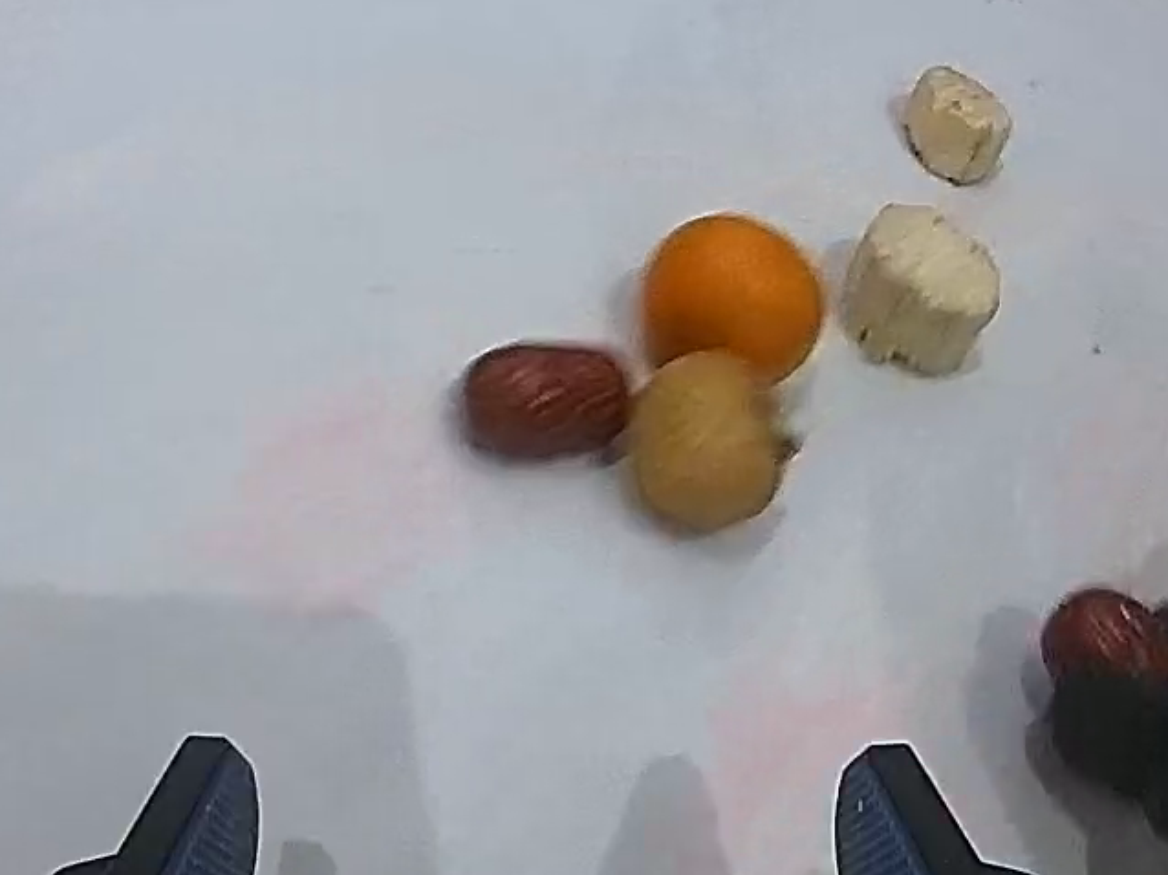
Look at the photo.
Would a 0.8 cm slot accommodate the brown round fruit @ x=531, y=396 widthwise? Return a boolean.
false

Whats the length of the brown round fruit @ x=531, y=396
Round it.
3 cm

